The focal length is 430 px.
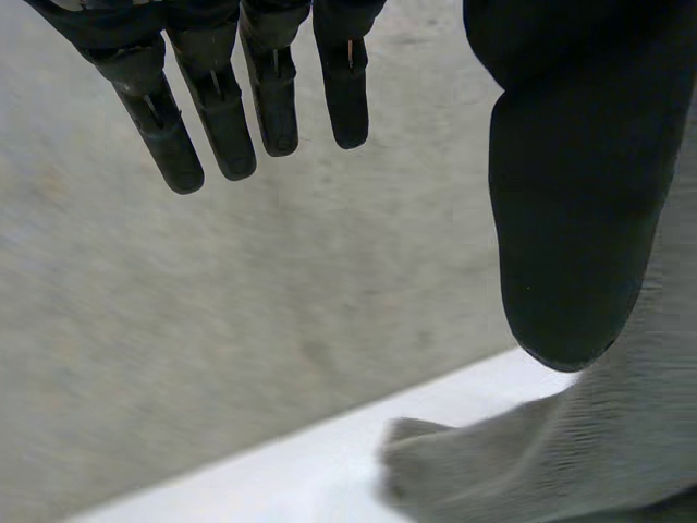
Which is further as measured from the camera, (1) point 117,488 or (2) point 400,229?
(2) point 400,229

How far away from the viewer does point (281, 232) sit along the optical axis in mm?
625

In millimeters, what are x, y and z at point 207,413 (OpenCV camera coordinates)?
(-192, 201, 575)

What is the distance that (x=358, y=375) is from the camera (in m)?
0.656

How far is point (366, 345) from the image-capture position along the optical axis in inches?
26.12

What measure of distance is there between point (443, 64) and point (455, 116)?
91mm

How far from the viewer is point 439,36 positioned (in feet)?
2.427

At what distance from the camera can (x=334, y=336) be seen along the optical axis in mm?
646

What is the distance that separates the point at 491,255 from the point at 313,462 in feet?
1.516

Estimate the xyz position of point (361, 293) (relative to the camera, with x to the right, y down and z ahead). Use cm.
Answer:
(1.8, 4.4, 66.5)

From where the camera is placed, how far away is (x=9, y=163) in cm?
50.9

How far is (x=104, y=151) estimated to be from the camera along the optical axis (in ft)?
1.792

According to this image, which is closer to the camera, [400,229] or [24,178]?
[24,178]

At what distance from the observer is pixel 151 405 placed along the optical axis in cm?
55.1

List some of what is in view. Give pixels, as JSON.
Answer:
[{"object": "towel", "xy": [545, 458]}]

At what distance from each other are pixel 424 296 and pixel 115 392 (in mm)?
464

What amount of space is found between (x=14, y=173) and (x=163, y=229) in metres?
0.178

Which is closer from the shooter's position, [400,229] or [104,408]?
[104,408]
